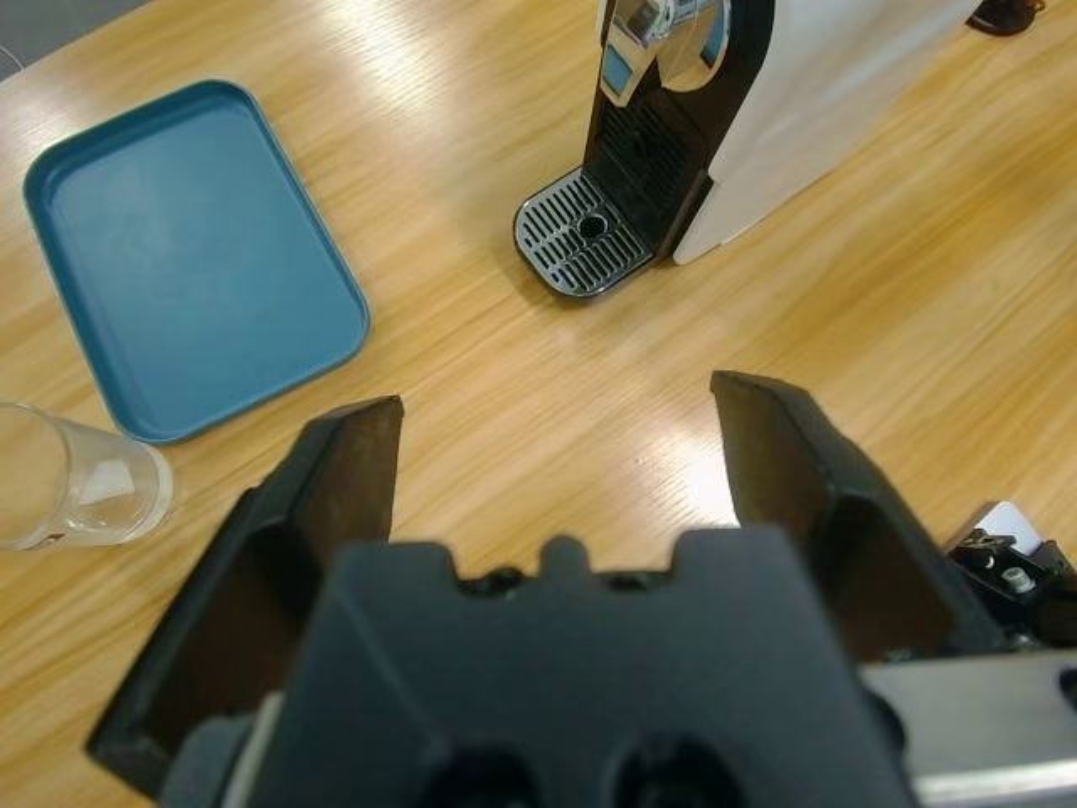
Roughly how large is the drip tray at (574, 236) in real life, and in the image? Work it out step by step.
Actual size: about 8.3 cm
Edge pixels: (537, 193), (613, 285)
Size in the image = sqrt((613 - 537)^2 + (285 - 193)^2) = 119 px
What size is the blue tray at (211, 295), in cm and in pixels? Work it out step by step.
Actual size: about 17.1 cm
Edge pixels: (70, 315), (308, 201)
Size in the image = sqrt((308 - 70)^2 + (315 - 201)^2) = 264 px
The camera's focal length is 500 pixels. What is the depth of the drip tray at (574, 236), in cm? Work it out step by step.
Depth = focal length * actual size / size in the image = 500 * 8.3 / 119 = 34.9 cm
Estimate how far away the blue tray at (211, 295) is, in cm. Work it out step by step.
Depth = focal length * actual size / size in the image = 500 * 17.1 / 264 = 32.4 cm
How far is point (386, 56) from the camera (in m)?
0.38
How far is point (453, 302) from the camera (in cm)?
35.1
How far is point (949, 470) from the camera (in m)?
0.36
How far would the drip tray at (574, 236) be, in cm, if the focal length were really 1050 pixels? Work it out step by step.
Depth = focal length * actual size / size in the image = 1050 * 8.3 / 119 = 73.2 cm
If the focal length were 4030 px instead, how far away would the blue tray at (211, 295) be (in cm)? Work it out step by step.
Depth = focal length * actual size / size in the image = 4030 * 17.1 / 264 = 261.0 cm
